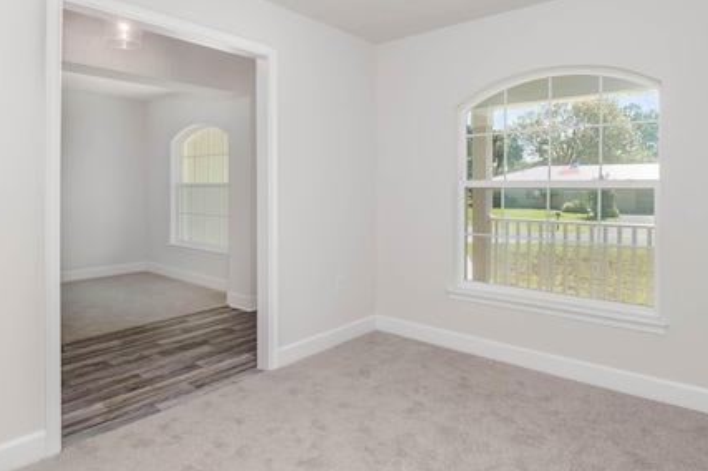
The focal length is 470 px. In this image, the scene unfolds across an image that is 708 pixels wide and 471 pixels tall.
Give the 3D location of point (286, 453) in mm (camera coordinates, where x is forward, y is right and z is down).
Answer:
(2290, -313, 991)

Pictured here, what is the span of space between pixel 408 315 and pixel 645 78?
240 cm

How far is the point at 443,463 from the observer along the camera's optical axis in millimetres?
2214

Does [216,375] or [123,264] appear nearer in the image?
[216,375]

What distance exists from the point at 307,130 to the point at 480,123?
1324mm

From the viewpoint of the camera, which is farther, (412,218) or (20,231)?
(412,218)

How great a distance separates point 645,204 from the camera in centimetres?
292

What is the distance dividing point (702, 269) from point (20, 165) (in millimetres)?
3504

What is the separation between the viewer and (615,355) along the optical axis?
300cm

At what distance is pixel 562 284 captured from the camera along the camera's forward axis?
3.31m

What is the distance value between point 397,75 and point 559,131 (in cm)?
141

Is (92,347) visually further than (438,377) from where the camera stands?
Yes

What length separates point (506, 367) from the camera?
3.34 metres

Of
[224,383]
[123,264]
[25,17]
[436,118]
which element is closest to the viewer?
[25,17]

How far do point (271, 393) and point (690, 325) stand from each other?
2.43m

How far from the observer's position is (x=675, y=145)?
106 inches

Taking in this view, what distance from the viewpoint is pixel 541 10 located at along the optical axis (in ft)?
10.1

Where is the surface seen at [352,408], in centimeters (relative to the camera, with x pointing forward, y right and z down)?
(273, -1, 94)

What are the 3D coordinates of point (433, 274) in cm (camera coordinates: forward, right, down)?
(382, 63, 29)

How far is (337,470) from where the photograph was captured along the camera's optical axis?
7.09 feet

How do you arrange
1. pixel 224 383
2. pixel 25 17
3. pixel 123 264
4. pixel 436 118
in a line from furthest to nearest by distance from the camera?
pixel 123 264
pixel 436 118
pixel 224 383
pixel 25 17

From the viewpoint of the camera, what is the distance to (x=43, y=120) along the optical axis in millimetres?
2136

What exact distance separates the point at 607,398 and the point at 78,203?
254 inches
